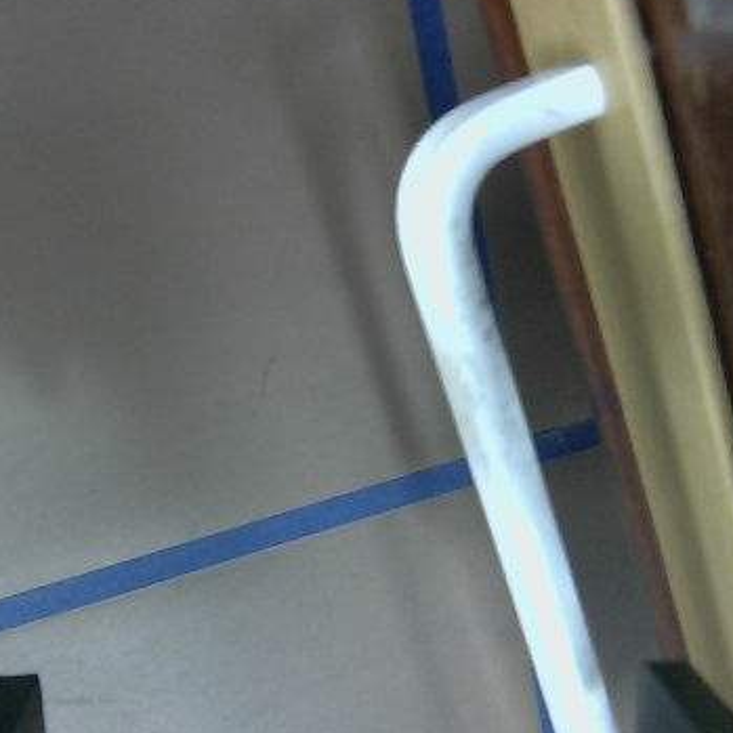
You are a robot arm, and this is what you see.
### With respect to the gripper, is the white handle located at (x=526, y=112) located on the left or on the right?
right

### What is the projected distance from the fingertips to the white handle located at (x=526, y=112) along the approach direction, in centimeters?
Around 2.7cm to go.

